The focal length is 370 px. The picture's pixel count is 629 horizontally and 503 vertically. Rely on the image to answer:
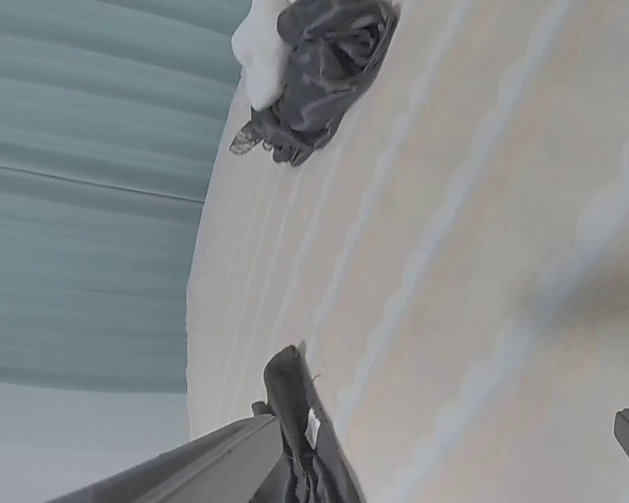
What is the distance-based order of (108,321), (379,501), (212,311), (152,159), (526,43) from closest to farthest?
(526,43) → (379,501) → (212,311) → (152,159) → (108,321)

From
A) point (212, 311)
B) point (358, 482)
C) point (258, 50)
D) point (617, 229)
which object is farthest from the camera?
point (212, 311)

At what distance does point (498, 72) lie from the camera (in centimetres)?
15.3

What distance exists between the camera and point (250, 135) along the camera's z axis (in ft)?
1.432

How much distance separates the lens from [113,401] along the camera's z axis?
2529mm

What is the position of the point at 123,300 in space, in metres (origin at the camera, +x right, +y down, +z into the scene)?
(-1.124, 0.279, 2.145)

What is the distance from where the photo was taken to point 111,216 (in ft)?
5.970

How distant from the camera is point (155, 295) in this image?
2.183m

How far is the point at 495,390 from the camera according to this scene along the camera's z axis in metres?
0.135

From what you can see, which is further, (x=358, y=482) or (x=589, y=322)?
(x=358, y=482)

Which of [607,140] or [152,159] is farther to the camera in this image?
[152,159]

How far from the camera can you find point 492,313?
14.2 cm

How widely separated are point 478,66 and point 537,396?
0.164 meters

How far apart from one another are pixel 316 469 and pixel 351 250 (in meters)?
0.183

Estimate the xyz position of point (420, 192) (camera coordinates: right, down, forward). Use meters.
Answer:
(0.059, -0.034, 0.201)

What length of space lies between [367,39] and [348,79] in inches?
1.50

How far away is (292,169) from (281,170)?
4.4cm

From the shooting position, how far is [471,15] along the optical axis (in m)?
0.176

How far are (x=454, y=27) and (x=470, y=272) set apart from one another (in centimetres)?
15.1

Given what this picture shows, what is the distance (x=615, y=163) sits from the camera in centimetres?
9.5

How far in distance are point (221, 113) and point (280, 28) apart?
1.454m

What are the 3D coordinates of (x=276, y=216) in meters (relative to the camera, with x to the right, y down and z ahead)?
(-0.048, -0.043, 0.472)

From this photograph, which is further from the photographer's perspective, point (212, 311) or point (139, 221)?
point (139, 221)
